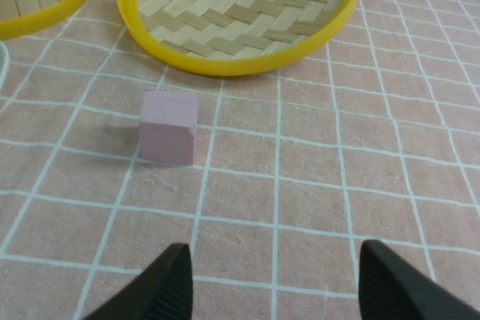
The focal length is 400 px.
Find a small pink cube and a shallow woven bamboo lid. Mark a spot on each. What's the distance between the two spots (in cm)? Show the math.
Small pink cube: pixel (170, 108), depth ~ 25.6 cm
Shallow woven bamboo lid: pixel (213, 29), depth ~ 37.1 cm
Offset in the image plane ~ 9.0 cm
Depth offset = 37.1 - 25.6 = 11.5 cm
Distance = sqrt(offset in the image plane**2 + depth offset**2) = sqrt(9.0**2 + 11.5**2) = 14.6 cm
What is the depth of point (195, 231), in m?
0.239
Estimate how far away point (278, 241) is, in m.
0.242
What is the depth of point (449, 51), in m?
0.433
